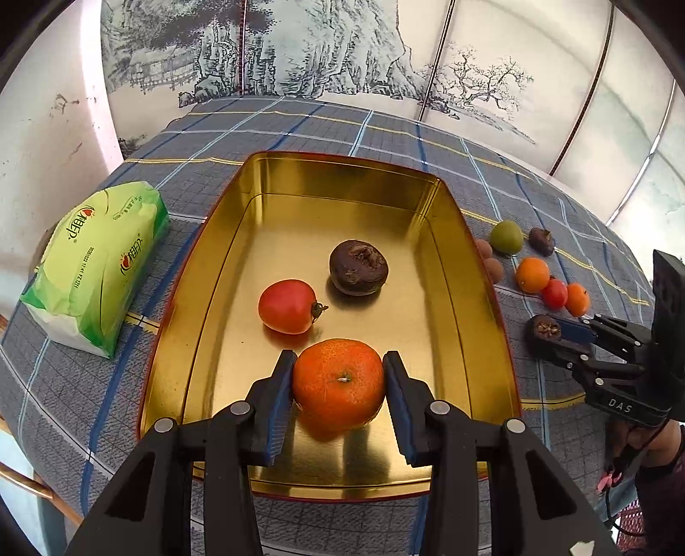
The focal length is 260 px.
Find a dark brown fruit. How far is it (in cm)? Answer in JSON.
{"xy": [358, 274], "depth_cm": 16.9}
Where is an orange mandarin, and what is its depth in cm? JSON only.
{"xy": [338, 388], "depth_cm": 9.2}
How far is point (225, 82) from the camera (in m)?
0.484
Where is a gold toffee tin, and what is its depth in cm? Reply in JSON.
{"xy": [484, 300], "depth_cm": 14.7}
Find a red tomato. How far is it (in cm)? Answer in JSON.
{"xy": [288, 306], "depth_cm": 14.1}
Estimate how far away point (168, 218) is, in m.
0.195
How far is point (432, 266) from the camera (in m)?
0.213
